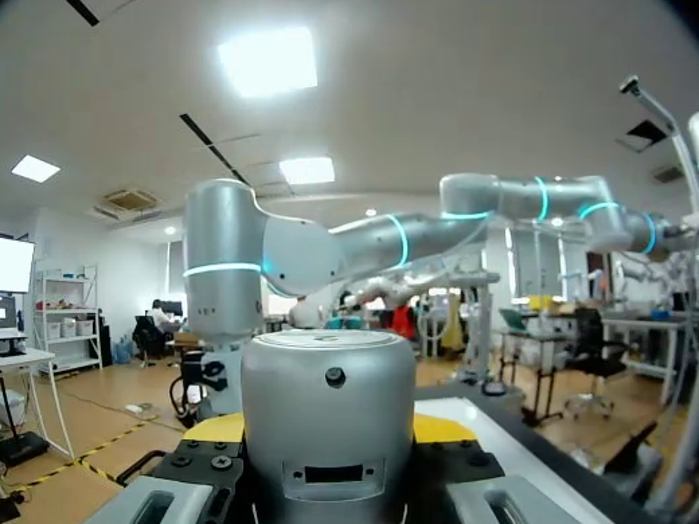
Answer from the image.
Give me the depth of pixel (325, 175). 350.9 cm.
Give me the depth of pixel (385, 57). 161.8 cm.
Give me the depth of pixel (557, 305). 360.9 cm.
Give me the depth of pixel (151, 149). 226.5 cm.
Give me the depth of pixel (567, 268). 413.9 cm.
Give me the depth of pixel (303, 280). 41.2 cm.
